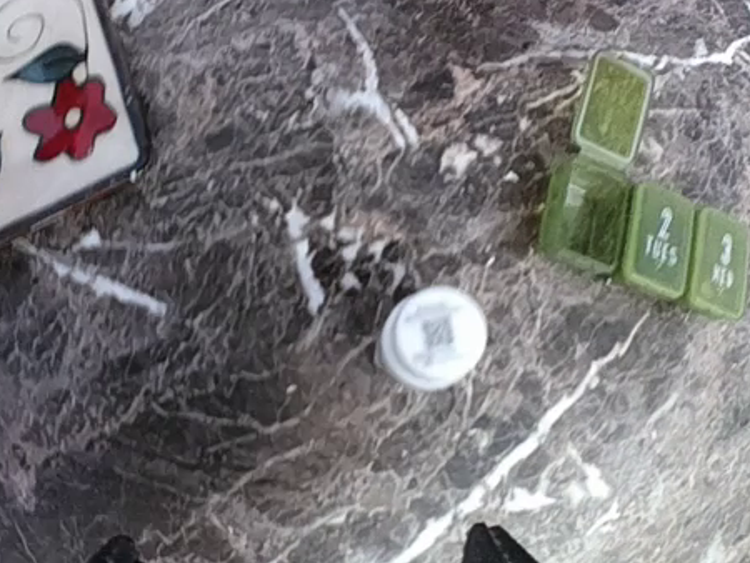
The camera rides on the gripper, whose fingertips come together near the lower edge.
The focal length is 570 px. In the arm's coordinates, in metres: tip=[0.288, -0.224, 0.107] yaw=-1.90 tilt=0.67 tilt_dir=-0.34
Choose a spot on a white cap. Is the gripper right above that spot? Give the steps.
White cap: pixel (434, 338)
Spot straight below the gripper: (305, 486)
Offset right in the image ≈ 0.034 m
Offset up in the image ≈ 0.045 m
Image right, in the arm's axes = (cos(yaw), sin(yaw)) = (cos(-1.90), sin(-1.90)) = (-0.323, -0.946)
Image up, in the arm's axes = (-sin(yaw), cos(yaw)) = (0.946, -0.323)
Move = offset right × image right + offset up × image up = 0.034 × (-0.323, -0.946) + 0.045 × (0.946, -0.323) = (0.032, -0.047) m
Goal = tip + move = (0.288, -0.224) + (0.032, -0.047) = (0.320, -0.271) m
Length of the move = √(0.032² + (-0.047)²) = 0.057 m
Lined up (within 0.02 m)? 0.057 ≥ 0.02, so no
